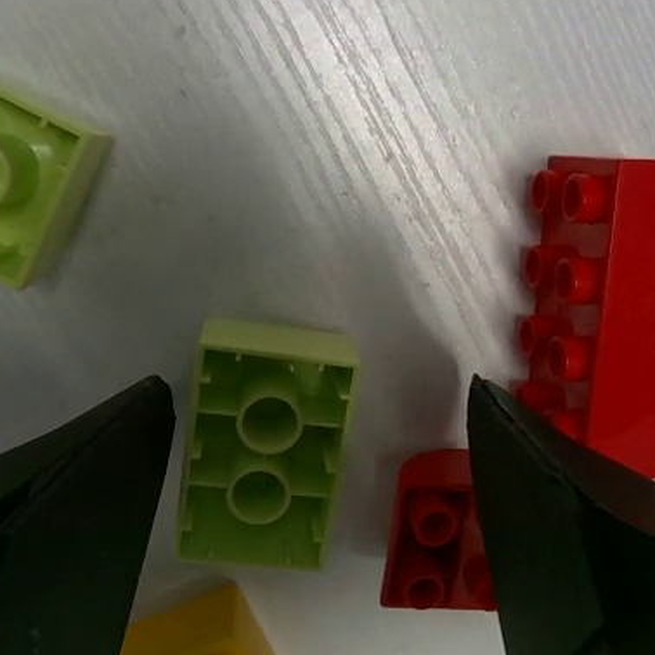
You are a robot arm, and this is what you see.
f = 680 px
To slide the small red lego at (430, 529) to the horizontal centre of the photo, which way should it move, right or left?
left
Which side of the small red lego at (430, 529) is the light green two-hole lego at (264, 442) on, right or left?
left
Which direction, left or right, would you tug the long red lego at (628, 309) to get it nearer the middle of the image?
left
